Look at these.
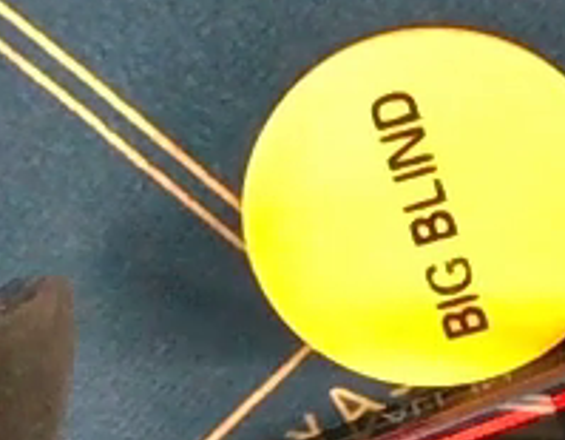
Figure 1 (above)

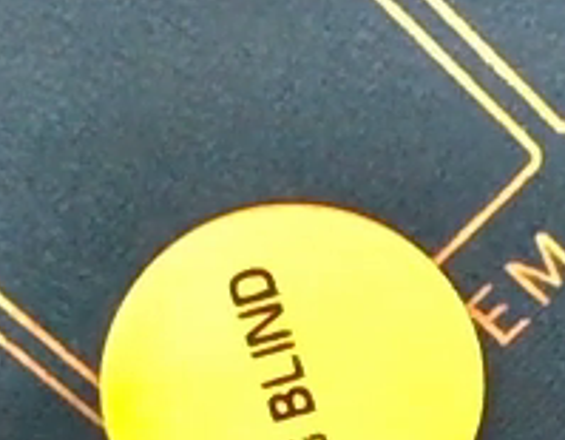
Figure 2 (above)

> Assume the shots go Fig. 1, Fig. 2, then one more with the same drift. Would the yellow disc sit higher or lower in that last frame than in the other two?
lower
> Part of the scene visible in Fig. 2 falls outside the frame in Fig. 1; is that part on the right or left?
right
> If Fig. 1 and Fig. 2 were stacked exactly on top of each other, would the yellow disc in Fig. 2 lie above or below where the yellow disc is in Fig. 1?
below
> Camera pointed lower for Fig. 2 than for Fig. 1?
no
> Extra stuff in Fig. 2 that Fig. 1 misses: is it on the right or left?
right
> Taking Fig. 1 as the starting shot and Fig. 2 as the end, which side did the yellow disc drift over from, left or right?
right
